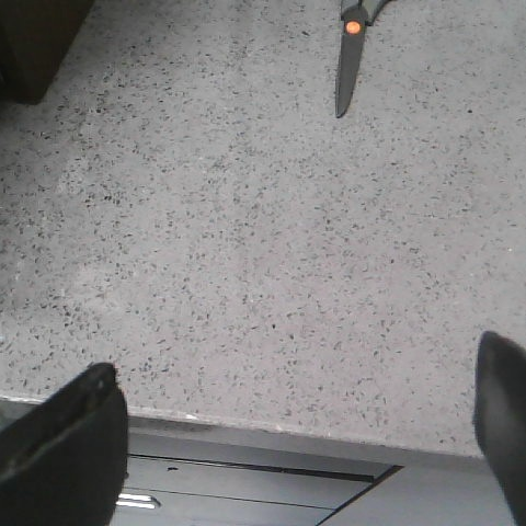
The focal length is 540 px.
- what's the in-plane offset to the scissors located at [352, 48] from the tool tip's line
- Right by 3.5 centimetres and up by 7.0 centimetres.
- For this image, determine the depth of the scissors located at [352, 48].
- ~37.2 centimetres.
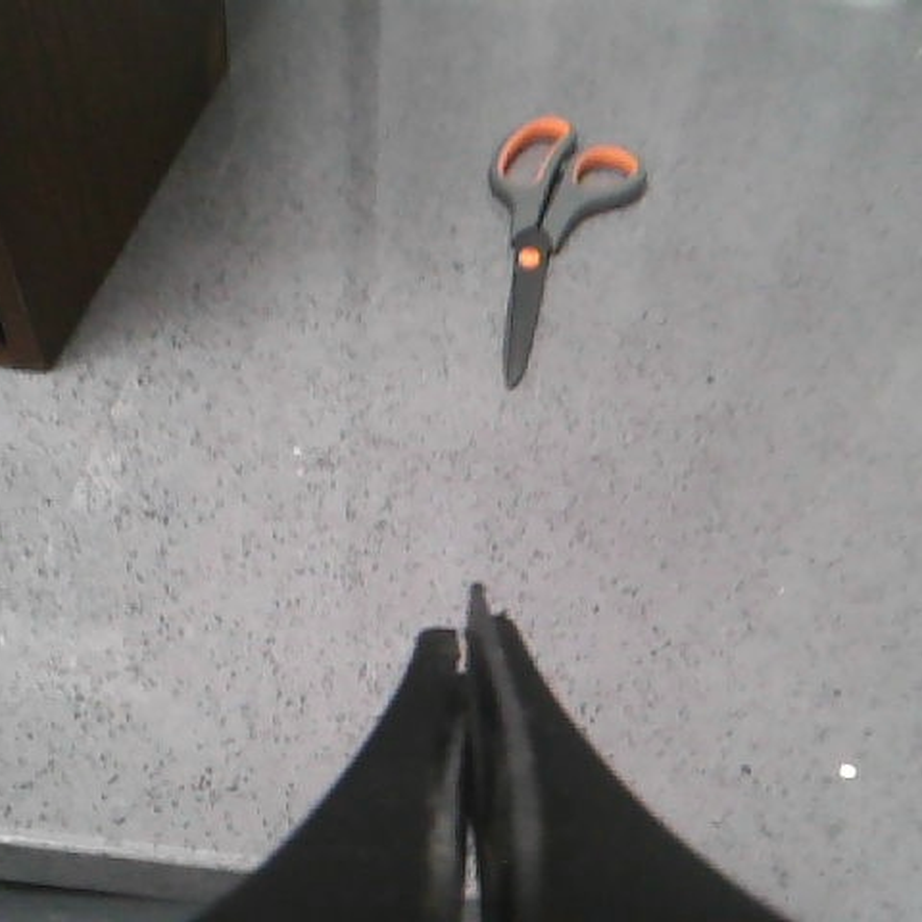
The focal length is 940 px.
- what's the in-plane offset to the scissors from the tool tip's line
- Right by 4.1 centimetres and up by 1.5 centimetres.
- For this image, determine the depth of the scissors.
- ~47.6 centimetres.
